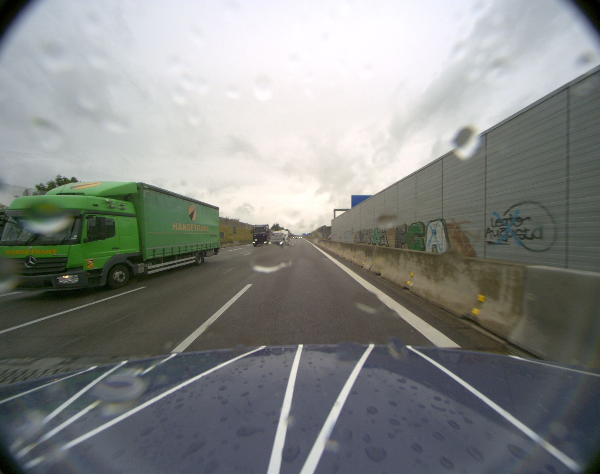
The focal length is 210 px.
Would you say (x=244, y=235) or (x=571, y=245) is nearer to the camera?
(x=571, y=245)

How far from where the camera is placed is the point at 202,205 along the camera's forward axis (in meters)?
12.4

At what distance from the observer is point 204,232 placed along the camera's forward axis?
1269cm

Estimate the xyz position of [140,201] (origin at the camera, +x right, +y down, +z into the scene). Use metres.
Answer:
(-6.02, -1.42, 7.90)

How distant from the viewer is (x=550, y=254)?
485 cm

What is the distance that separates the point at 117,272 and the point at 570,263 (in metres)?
11.9

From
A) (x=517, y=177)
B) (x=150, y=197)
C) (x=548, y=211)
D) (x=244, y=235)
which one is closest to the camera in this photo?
(x=548, y=211)

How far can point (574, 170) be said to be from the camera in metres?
4.37

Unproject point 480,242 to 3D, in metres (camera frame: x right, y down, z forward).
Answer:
(5.72, 0.11, 6.72)

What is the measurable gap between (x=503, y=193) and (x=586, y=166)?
1690 mm

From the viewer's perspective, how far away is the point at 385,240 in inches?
574

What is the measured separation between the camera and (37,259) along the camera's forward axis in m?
5.75

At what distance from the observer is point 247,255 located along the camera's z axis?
19.8 metres

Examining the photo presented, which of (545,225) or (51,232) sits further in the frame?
(51,232)

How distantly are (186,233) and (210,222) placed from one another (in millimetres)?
3104

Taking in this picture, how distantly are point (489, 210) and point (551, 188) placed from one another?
1.65 m

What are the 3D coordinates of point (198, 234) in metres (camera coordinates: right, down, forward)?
(-5.83, -0.28, 11.94)

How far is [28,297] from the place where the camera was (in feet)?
21.8

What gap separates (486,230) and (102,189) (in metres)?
12.6

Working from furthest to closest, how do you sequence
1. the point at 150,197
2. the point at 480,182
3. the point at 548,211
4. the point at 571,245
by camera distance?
the point at 150,197
the point at 480,182
the point at 548,211
the point at 571,245

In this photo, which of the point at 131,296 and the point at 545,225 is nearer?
the point at 545,225

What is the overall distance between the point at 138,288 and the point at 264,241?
28264 mm

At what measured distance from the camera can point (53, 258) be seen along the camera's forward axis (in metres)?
5.63
